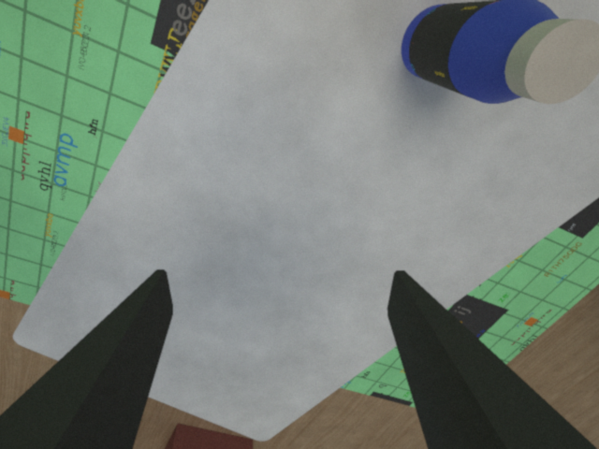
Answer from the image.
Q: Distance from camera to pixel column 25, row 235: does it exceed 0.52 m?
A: No
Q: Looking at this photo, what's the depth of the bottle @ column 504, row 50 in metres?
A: Depth: 0.157 m.
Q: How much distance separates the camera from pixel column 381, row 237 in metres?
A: Approximately 0.326 m.
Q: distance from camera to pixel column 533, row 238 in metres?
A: Estimated at 0.342 m.
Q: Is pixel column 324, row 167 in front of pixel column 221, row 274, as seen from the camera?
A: Yes
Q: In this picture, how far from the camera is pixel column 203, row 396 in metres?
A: It's about 0.423 m away.
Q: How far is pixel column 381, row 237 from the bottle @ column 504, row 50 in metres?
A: About 0.190 m, straight-line.
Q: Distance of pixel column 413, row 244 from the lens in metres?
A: I'd estimate 0.333 m.
